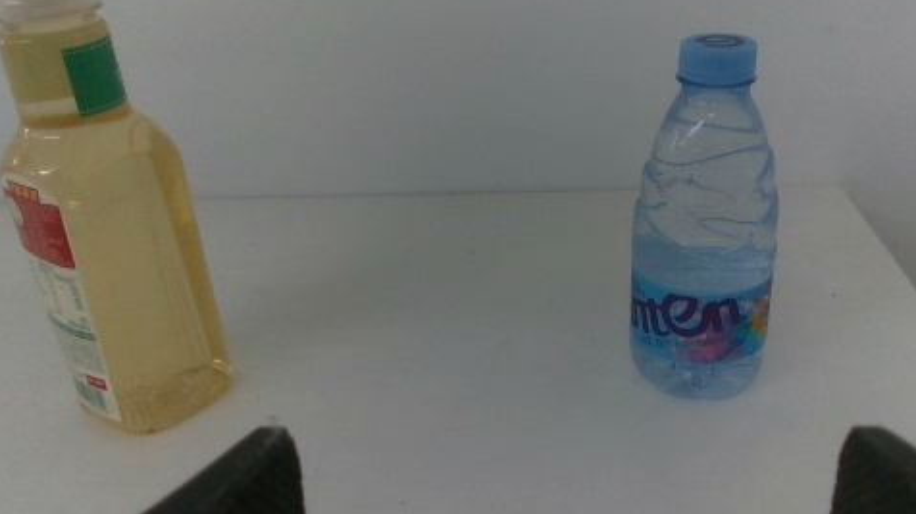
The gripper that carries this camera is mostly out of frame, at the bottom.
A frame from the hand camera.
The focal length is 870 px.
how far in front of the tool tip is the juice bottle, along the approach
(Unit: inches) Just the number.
9.3
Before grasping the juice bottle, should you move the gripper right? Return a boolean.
false
